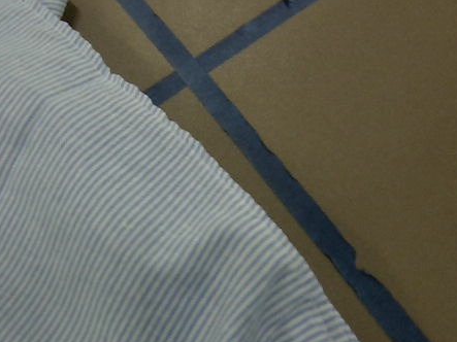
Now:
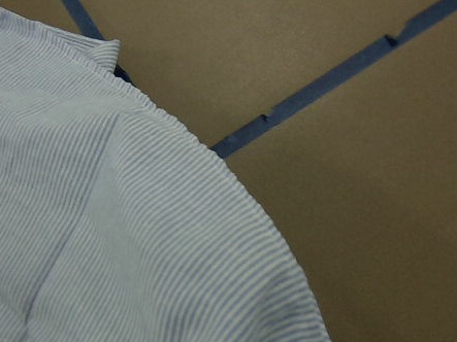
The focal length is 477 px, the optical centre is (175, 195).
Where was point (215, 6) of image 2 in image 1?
out of view
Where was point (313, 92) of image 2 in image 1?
out of view
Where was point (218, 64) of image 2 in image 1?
out of view
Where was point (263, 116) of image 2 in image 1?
[286, 1]
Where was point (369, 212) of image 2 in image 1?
[427, 97]
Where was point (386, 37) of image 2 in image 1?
out of view
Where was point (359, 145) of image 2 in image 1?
[405, 24]
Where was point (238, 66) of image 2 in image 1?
out of view
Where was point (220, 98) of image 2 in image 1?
out of view
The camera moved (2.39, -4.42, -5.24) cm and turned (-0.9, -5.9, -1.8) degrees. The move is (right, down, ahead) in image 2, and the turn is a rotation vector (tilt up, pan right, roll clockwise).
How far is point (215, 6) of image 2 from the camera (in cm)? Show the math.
Same point in image 1: out of view, so can't triangulate
Estimated depth: about 28.2 cm
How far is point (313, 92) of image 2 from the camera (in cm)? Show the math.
Same point in image 1: out of view, so can't triangulate
Estimated depth: about 24.6 cm
